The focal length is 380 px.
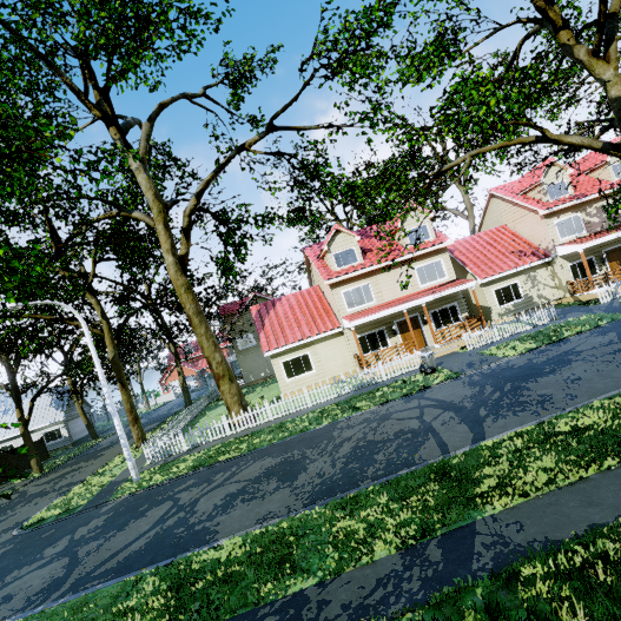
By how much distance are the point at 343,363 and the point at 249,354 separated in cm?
1903

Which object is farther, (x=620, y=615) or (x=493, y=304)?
(x=493, y=304)

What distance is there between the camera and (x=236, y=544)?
7.94 metres

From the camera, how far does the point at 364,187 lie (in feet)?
46.2

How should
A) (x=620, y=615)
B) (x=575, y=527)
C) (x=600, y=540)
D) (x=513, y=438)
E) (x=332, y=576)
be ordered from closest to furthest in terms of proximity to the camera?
(x=620, y=615), (x=600, y=540), (x=575, y=527), (x=332, y=576), (x=513, y=438)

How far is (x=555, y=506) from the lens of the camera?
588 cm

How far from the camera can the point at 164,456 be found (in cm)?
1880

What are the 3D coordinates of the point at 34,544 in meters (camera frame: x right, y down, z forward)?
(-9.48, 8.08, 12.36)

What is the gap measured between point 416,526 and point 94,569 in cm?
823

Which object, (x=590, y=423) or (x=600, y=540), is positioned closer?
(x=600, y=540)

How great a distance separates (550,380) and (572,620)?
9734 mm

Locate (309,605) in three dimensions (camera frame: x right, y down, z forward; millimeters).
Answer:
(-20, 4426, 5386)

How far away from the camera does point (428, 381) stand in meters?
16.7

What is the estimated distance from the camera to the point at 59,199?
70.4 ft

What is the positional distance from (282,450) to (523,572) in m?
10.2

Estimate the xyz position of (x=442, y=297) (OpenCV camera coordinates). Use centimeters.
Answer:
(849, -76, 2450)

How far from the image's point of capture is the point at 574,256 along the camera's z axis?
2562 cm

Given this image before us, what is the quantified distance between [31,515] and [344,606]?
18.2 meters

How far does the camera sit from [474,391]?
44.5ft

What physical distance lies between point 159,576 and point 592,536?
8.06 metres

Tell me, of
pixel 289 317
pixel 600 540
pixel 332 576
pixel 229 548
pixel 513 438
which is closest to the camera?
pixel 600 540

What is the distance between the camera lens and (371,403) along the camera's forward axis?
16.2 metres

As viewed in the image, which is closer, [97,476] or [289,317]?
[97,476]
